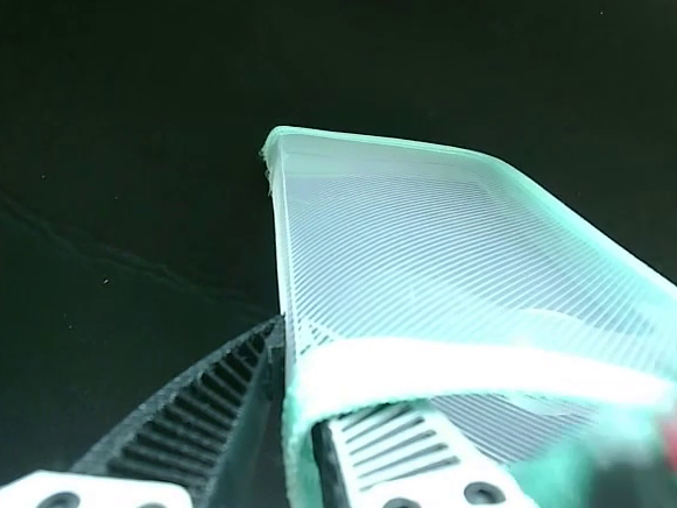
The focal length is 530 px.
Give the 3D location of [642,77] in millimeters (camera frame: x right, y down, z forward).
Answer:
(176, -102, 311)

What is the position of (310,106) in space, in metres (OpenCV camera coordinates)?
(-0.015, -0.077, 0.275)

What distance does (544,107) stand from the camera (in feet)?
0.983

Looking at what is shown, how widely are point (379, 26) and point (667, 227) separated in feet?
0.664

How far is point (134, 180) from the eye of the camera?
0.849 ft

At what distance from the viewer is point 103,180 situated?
0.256m

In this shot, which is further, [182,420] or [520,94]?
[520,94]

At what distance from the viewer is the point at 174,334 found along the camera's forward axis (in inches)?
10.22

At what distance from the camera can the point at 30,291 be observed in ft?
0.822

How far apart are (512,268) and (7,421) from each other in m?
0.246

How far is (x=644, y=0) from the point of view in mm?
311

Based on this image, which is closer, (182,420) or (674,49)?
(182,420)

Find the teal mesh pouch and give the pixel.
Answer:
(431, 269)

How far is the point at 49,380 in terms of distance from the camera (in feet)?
0.824

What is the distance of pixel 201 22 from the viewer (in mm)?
265

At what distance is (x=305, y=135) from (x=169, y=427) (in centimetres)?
20.3

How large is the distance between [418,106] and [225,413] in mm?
225

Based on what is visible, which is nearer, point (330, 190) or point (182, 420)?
point (182, 420)
